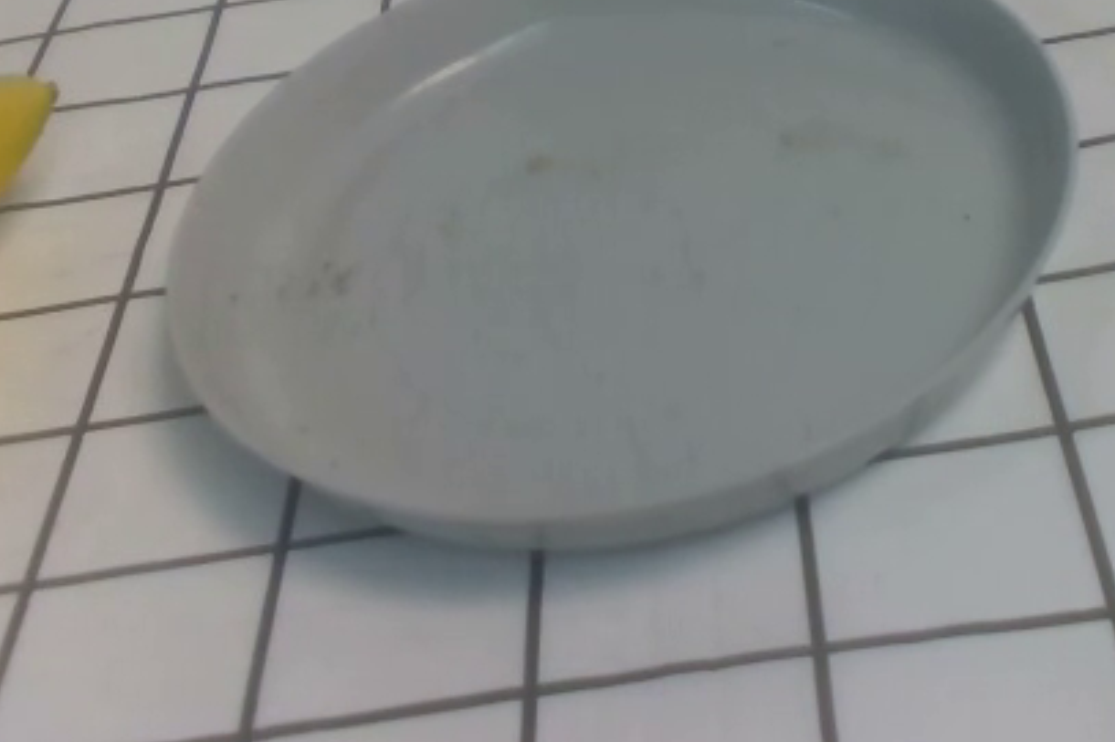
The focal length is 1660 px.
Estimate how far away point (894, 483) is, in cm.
29.9
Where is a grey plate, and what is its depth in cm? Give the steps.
Location: (617, 250)
Endpoints: (173, 354), (1072, 129)
Apparent size = √((1072 − 173)² + (354 − 129)²) = 927 px
Real size ≈ 18.7 cm
Distance from the camera = focal length × real size ÷ apparent size = 1660 × 18.7 ÷ 927 = 33.5 cm
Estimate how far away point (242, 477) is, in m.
0.33
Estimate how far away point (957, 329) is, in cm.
32.0
